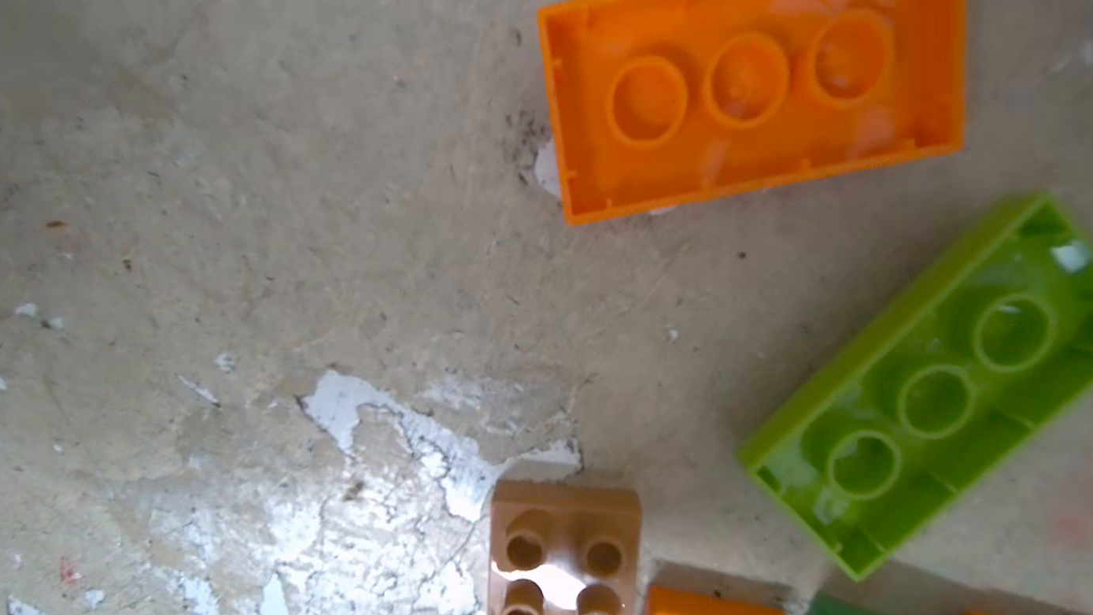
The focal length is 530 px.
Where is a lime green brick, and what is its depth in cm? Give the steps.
Position in the image: (1020, 319)
Edges: (883, 313), (1006, 455)
Size in pixels = sqrt((1006 - 883)^2 + (455 - 313)^2) = 188 px
Real size: about 3.3 cm
Distance from the camera = focal length * real size / size in pixels = 530 * 3.3 / 188 = 9.3 cm
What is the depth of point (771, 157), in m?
0.090
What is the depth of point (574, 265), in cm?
10.7
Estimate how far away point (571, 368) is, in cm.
11.2
